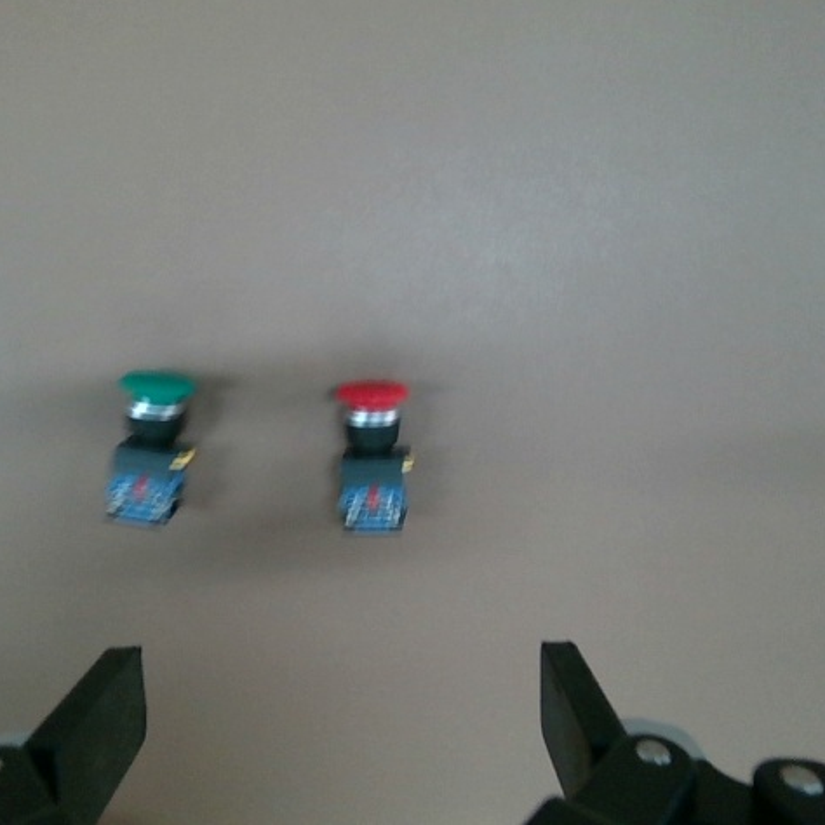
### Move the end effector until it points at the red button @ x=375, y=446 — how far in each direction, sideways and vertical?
0.6 cm right / 1.6 cm up

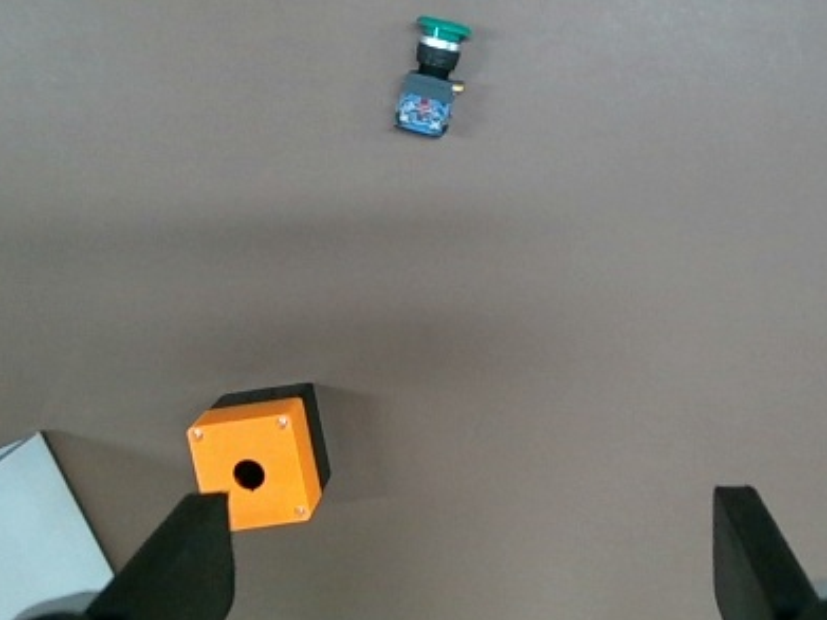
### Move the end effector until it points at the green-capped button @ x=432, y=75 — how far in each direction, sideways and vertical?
5.1 cm left / 10.1 cm up

